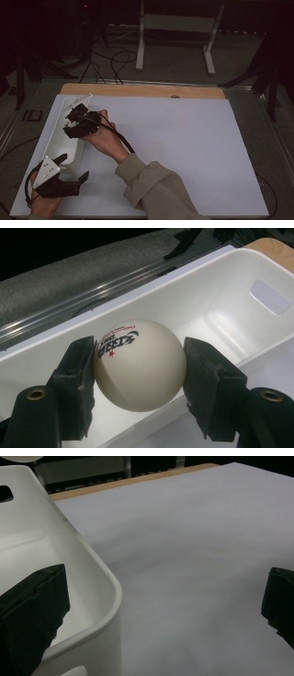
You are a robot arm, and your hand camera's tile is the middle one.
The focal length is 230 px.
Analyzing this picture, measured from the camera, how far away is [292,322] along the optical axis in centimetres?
23.5

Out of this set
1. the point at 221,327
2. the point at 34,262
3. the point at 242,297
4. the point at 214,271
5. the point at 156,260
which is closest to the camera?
the point at 214,271

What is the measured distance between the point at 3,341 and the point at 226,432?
3.836ft

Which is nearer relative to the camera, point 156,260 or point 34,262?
point 34,262

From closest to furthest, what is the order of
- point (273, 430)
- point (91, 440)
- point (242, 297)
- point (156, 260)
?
1. point (273, 430)
2. point (91, 440)
3. point (242, 297)
4. point (156, 260)

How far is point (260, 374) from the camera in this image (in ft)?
0.90

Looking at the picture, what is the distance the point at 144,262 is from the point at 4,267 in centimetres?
71.3

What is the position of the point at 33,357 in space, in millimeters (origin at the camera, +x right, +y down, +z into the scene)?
(-94, 16, 182)

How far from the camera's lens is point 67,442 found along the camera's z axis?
0.737ft

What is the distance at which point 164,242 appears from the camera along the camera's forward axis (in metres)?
1.36

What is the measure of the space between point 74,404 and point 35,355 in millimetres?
133

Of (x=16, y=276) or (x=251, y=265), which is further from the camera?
(x=16, y=276)

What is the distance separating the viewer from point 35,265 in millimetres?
1136

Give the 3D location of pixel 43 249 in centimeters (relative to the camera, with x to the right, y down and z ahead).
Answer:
(-51.2, -43.7, 109.1)

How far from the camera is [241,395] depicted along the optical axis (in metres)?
0.07

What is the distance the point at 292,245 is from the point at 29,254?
138.2 cm

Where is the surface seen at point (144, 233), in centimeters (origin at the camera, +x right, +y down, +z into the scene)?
(-1.9, -59.5, 134.1)

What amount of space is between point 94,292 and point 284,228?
0.89 meters

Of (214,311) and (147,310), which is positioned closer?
(147,310)

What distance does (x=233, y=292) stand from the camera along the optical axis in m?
0.28

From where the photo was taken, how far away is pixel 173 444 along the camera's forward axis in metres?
0.23

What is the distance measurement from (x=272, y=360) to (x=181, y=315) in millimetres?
114

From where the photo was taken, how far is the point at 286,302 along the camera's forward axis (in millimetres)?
331
